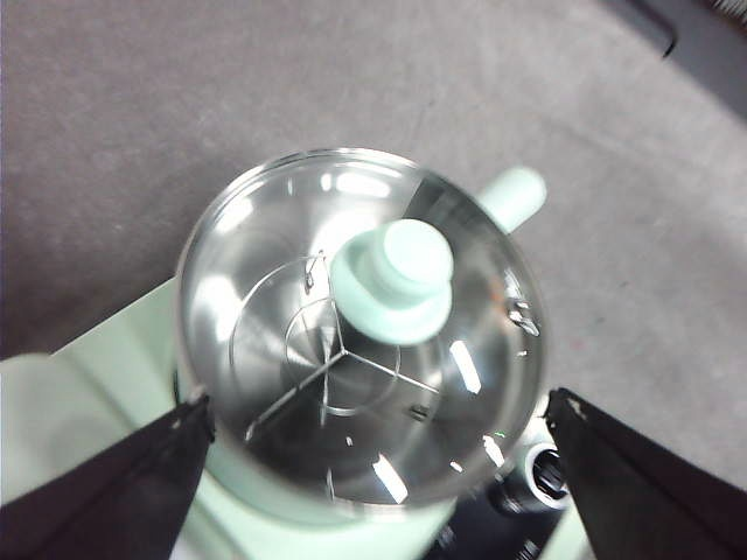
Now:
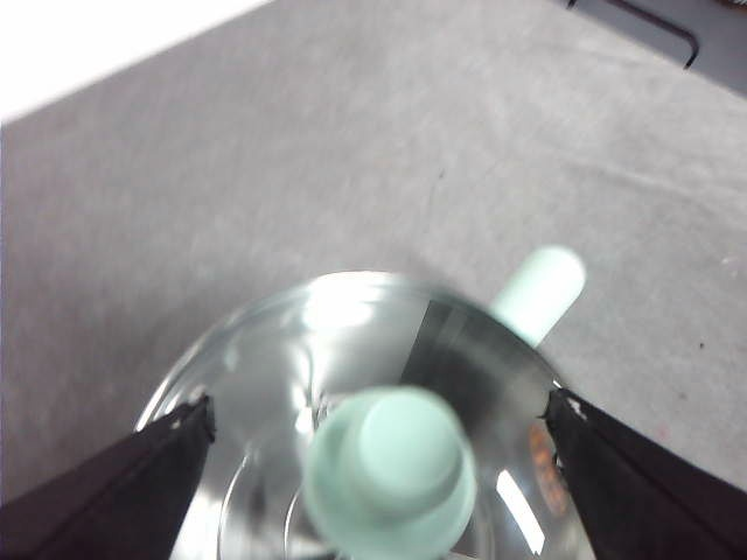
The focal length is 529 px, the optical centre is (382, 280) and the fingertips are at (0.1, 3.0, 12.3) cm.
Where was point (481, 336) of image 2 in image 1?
[463, 220]
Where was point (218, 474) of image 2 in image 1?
[242, 281]
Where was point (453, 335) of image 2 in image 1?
[440, 215]
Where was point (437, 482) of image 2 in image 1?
[433, 280]
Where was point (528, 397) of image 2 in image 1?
[492, 266]
